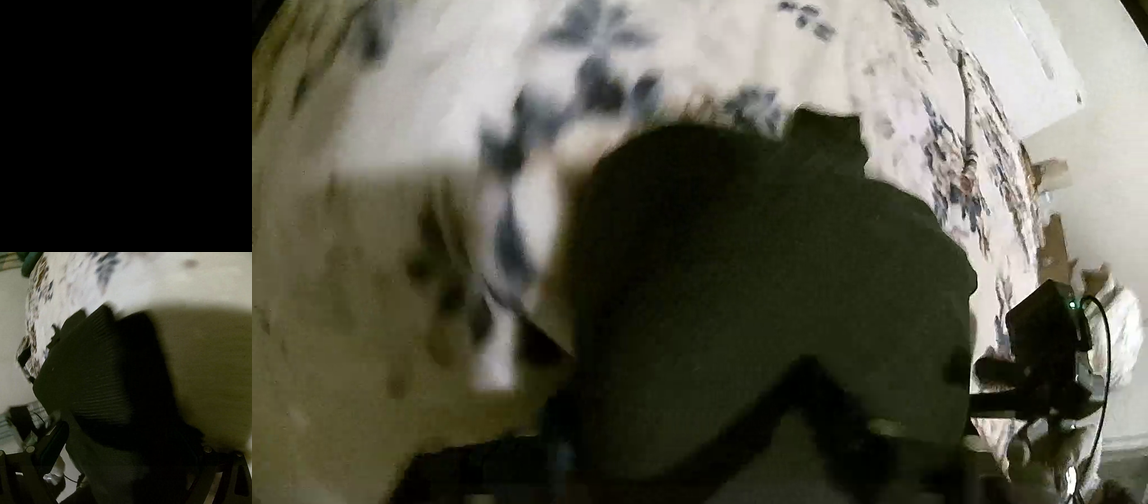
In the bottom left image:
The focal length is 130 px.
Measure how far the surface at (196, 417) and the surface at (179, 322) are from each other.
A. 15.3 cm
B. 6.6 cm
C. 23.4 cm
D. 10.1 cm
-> B
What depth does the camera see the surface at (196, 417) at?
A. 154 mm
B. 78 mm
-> B
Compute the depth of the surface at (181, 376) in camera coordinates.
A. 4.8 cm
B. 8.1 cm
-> B
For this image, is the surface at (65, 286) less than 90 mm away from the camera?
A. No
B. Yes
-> A
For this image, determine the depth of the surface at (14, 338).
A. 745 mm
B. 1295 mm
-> A
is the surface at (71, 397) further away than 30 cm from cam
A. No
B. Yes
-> A
